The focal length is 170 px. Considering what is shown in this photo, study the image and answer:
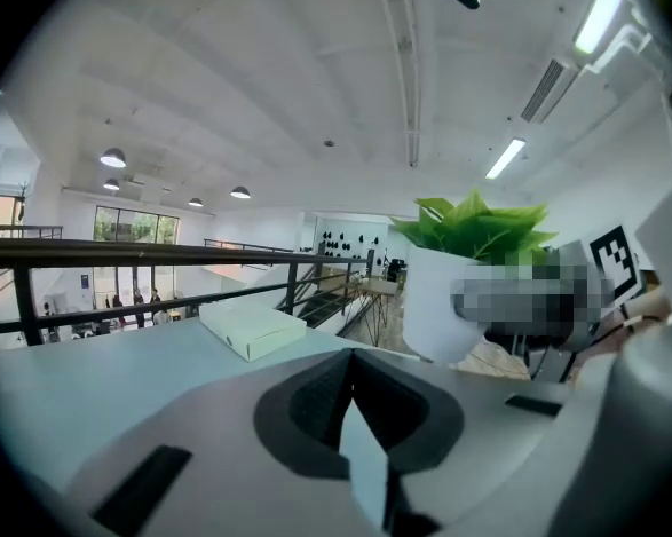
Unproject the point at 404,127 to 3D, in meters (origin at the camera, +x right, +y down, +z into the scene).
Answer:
(1.134, -2.416, 2.301)

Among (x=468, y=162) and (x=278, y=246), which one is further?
(x=278, y=246)

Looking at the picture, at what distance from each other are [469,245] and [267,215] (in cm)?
587.3

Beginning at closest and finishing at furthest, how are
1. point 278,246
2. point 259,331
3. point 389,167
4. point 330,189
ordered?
point 259,331
point 389,167
point 330,189
point 278,246

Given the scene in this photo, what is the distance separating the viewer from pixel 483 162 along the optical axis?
8.268 ft

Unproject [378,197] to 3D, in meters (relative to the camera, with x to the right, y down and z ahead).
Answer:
(0.990, -1.690, 3.819)

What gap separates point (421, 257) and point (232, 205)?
700.9cm

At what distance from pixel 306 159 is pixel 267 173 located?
5.068 feet

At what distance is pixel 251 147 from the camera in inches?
144.43

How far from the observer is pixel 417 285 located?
14.4cm

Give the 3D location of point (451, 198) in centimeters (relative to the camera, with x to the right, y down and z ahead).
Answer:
(254.7, -155.8, 318.2)

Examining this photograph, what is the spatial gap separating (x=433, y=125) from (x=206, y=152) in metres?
5.51

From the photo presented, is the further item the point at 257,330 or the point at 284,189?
the point at 284,189

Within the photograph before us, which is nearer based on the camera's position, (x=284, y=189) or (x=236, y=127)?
(x=236, y=127)

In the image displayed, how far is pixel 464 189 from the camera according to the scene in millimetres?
3054

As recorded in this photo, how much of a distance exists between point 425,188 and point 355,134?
1943 mm

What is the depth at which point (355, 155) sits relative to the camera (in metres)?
3.82

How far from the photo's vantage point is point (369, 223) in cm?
582.5

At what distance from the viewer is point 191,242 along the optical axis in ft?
18.17

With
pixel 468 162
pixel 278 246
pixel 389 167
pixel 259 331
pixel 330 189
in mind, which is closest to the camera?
pixel 259 331

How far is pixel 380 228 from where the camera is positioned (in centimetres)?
568.1

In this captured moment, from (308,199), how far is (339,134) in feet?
6.16

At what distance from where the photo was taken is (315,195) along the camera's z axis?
174.28 inches
